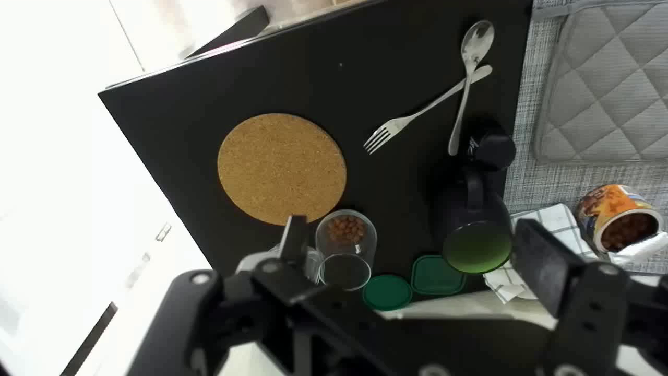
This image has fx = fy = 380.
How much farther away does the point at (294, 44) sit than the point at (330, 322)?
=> The point at (294, 44) is 377 millimeters farther back.
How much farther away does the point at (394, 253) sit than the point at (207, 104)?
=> The point at (394, 253) is 127 millimeters farther back.
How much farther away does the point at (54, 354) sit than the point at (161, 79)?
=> The point at (54, 354) is 309 millimeters farther back.
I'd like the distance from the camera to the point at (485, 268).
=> Roughly 470 millimeters.
